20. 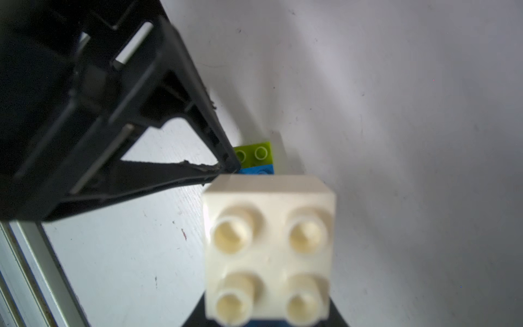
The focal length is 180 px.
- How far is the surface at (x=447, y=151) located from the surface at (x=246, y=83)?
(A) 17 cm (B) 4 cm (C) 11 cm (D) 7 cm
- A
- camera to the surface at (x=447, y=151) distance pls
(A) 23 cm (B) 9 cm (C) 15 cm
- C
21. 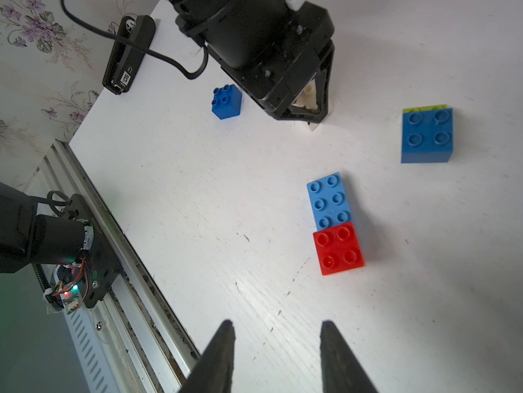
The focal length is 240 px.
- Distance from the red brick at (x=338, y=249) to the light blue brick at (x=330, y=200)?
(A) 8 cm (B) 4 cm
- B
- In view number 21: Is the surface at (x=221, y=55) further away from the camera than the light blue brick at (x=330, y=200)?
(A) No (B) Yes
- A
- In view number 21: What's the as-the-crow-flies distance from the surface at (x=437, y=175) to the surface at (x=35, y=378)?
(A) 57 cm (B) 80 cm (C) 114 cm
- A
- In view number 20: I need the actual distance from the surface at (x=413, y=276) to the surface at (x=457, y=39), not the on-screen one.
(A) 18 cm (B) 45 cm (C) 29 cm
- A
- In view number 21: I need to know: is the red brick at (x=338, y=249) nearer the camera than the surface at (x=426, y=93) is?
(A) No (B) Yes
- B
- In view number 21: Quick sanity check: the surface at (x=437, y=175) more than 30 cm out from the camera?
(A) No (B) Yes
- A
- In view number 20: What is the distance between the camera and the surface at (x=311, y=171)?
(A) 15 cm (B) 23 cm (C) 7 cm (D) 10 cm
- A
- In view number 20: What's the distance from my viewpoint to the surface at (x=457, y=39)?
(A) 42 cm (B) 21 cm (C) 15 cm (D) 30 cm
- C
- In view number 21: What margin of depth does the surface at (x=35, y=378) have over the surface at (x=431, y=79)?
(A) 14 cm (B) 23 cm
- A
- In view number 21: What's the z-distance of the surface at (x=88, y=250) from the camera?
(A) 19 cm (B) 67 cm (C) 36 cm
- C
